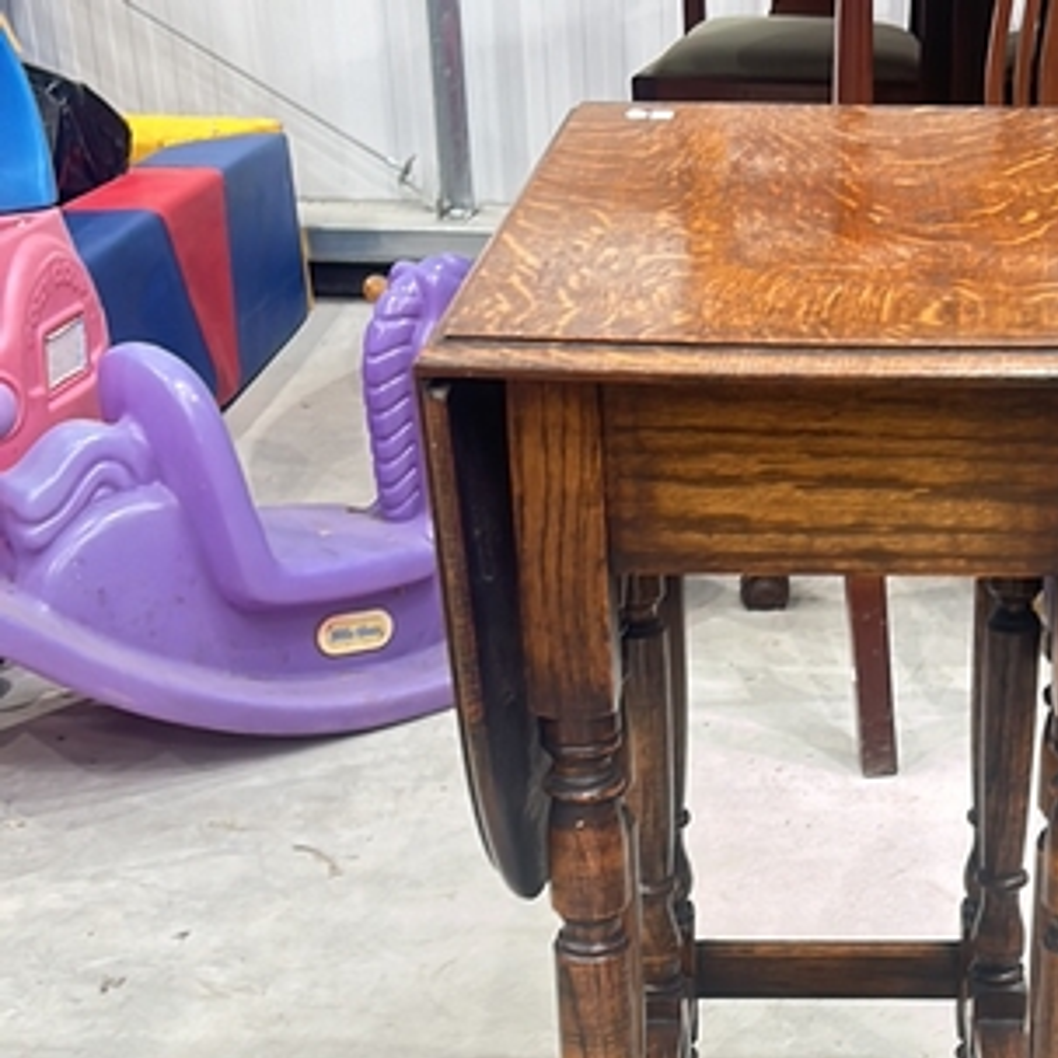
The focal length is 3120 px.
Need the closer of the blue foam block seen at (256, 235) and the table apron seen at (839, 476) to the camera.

The table apron.

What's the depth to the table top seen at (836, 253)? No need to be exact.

Approximately 159 centimeters.

